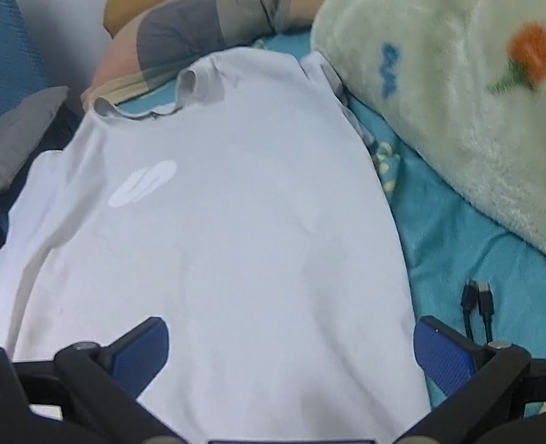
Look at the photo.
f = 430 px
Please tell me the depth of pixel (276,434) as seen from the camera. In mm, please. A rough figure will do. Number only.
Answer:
224
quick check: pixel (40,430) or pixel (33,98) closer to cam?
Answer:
pixel (40,430)
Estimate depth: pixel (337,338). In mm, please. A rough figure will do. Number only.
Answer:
260
